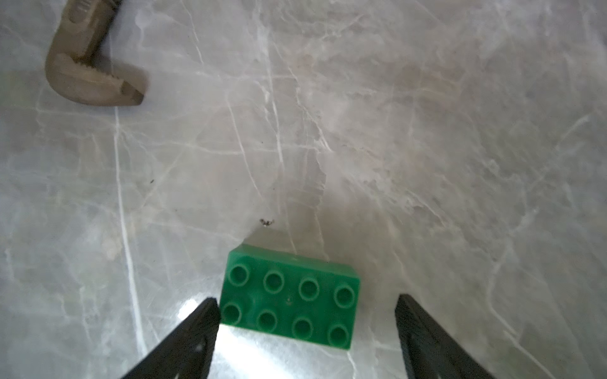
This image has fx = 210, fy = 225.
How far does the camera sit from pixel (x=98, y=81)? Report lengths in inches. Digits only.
4.4
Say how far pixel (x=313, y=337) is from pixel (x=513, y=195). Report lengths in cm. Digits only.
13.3
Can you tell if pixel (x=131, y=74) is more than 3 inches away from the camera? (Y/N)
Y
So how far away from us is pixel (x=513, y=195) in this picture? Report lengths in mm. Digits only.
122
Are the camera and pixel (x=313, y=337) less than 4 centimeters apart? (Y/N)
N
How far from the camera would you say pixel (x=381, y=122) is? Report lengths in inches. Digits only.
4.9
